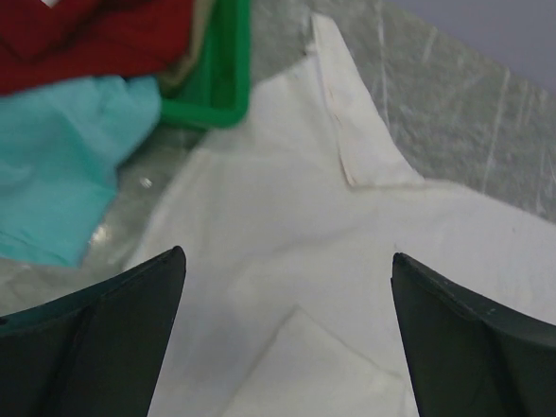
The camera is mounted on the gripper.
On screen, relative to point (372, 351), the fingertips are higher.
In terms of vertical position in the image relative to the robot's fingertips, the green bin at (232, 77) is further up.
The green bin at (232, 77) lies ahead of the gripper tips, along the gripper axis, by 0.17 m.
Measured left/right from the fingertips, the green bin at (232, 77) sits 0.05 m to the left.
